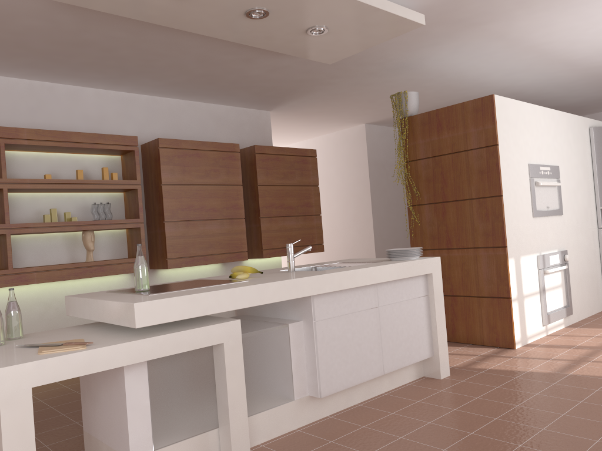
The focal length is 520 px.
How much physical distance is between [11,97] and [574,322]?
5.32 meters

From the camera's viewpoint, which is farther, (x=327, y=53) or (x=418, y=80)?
(x=418, y=80)

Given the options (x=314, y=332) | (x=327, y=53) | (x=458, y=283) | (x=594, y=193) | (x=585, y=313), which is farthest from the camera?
(x=594, y=193)

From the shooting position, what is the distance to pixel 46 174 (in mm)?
4372

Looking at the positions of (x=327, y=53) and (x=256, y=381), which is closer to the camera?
(x=256, y=381)

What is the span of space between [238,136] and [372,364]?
350 centimetres

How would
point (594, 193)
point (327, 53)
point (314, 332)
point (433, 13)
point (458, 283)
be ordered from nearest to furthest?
1. point (314, 332)
2. point (433, 13)
3. point (327, 53)
4. point (458, 283)
5. point (594, 193)

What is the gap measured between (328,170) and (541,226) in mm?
3832

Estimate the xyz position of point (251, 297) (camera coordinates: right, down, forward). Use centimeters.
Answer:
(-23, 34, 244)

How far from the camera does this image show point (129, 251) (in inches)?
188

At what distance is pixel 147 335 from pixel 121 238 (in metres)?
2.79

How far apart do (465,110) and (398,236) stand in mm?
3547

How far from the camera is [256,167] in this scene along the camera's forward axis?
549cm

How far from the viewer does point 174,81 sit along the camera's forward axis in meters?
4.75

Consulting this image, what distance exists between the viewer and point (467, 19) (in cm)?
382

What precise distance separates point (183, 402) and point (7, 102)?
3255 millimetres

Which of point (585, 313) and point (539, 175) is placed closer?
point (539, 175)

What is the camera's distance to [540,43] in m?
4.48

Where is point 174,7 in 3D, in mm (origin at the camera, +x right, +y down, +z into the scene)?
(-716, -1237, 2960)

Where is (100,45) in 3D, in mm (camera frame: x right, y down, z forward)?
(-1450, -1305, 3776)

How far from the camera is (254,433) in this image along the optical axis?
256 cm

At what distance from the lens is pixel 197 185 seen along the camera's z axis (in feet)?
16.5

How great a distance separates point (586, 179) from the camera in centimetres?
528
